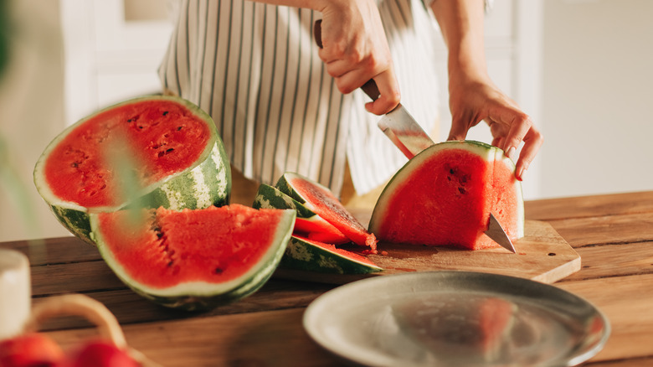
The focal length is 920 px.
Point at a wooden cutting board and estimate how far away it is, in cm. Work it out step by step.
Location: (498, 261)
Edge pixels: (275, 273), (576, 253)
Size in the image = sqrt((576 - 275)**2 + (273 - 253)**2) = 302 px
Physical size ~ 32.3 cm
Distance from the camera = focal length * physical size / size in the image = 920 * 32.3 / 302 = 98.4 cm
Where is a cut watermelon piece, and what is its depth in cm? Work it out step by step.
Location: (194, 252)
Edge pixels: (100, 252), (285, 249)
Size in the image = sqrt((285 - 100)**2 + (252 - 249)**2) = 185 px
Physical size ~ 17.0 cm
Distance from the camera = focal length * physical size / size in the image = 920 * 17.0 / 185 = 84.5 cm
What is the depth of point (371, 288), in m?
0.83
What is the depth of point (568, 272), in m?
0.95
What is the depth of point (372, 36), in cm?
110.8
